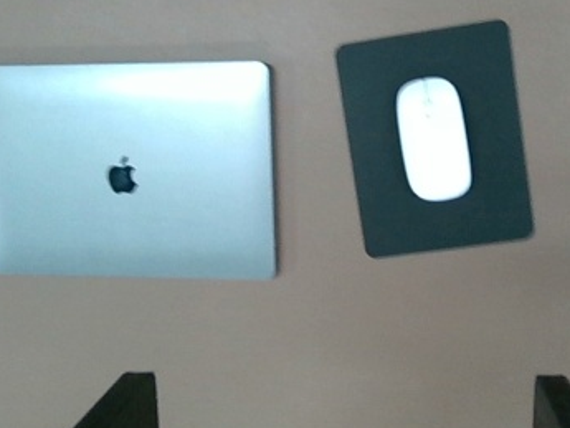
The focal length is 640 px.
**Question:** Check if the mouse is closer to camera than the point at <7, 286>. Answer yes or no.
**Answer:** Yes.

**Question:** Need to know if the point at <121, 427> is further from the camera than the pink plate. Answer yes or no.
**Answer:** I can't spot any pink plate.

**Question:** how far between the point at <475, 4> and the point at <394, 17>
**Answer:** ~7.6 cm.

